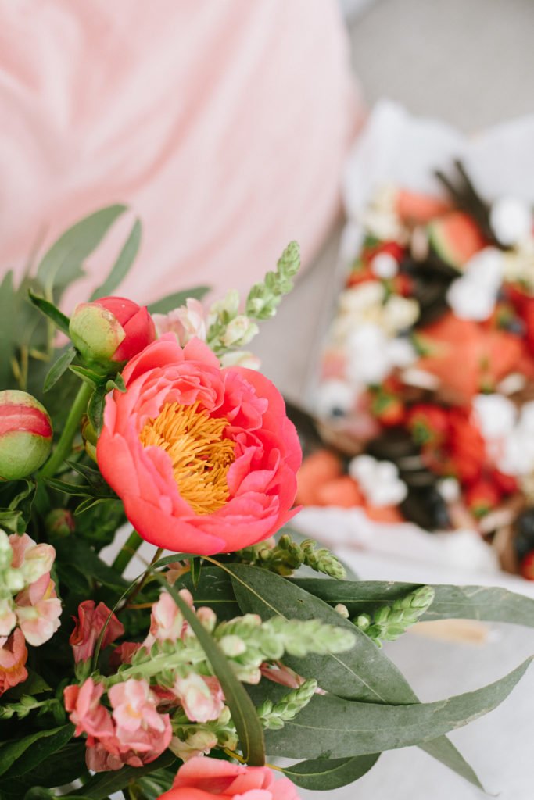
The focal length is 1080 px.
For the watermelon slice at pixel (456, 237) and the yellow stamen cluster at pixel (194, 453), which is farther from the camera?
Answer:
The watermelon slice
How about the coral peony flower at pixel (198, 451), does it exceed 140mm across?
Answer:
Nope
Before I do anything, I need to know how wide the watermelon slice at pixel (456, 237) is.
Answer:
71mm
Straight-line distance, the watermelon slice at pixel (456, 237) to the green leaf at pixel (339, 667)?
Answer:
1043mm
